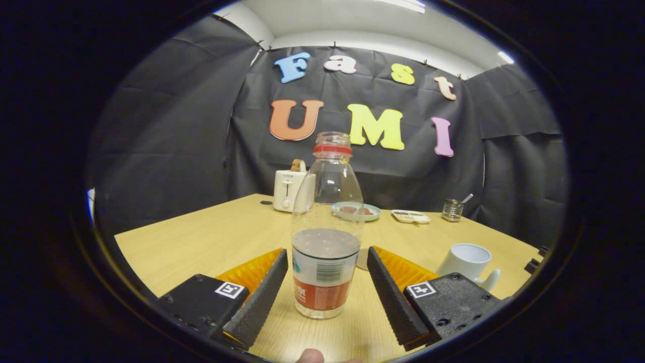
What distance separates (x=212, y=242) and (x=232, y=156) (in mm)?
765

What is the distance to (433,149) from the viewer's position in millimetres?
850

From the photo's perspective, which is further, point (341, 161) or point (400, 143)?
point (400, 143)

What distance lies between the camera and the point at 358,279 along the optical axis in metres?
0.22

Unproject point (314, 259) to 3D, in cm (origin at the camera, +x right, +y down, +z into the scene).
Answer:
(-1.0, 6.4, 11.6)

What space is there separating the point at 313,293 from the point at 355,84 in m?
1.16

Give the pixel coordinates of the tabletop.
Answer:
[212, 236]

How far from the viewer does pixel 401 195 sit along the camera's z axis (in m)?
0.87

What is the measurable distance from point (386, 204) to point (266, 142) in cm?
78.5

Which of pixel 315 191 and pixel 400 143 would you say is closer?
pixel 315 191

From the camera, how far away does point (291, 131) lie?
85.4 centimetres

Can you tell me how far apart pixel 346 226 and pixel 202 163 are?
3.002 ft

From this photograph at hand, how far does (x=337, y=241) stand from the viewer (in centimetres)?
11.9

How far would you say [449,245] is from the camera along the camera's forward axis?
13.29 inches

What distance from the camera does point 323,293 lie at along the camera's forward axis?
0.389ft

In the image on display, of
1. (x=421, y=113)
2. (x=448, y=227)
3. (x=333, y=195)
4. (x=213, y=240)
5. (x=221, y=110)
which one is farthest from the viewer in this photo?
(x=421, y=113)

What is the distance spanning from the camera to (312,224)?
12.2cm

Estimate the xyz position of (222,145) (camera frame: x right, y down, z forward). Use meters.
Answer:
(-0.620, -0.287, 0.807)
